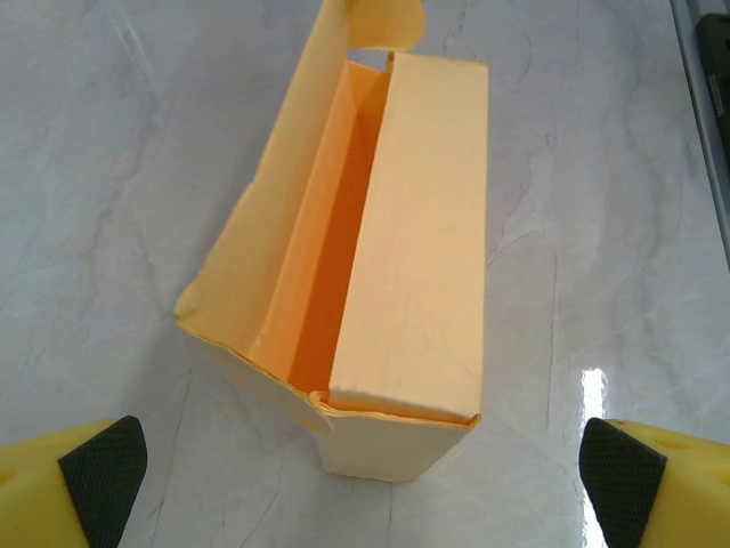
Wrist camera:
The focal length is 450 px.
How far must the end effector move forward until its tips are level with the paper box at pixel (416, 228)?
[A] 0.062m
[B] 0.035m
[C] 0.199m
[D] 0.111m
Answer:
A
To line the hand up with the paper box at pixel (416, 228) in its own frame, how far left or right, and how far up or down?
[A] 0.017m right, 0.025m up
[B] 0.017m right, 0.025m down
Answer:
A
